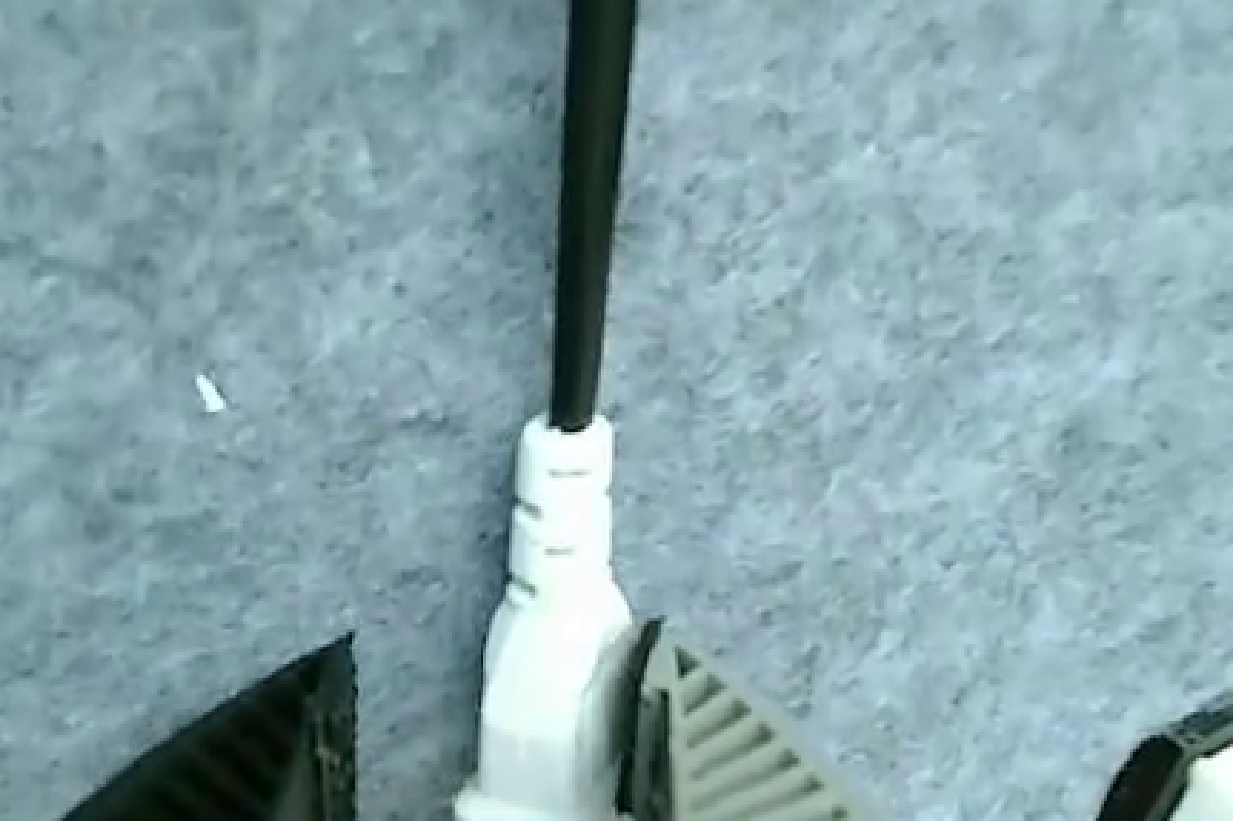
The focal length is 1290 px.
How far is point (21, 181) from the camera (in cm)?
9.1
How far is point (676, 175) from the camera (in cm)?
10.8
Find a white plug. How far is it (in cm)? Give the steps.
Pixel: (536, 810)
Opposite edges: (486, 674), (617, 688)
Size in the image = √((617 − 486)² + (688 − 674)²) = 132 px
Real size ≈ 1.3 cm
Depth = focal length × real size / size in the image = 1290 × 1.3 / 132 = 12.7 cm
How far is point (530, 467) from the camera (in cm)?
11.4
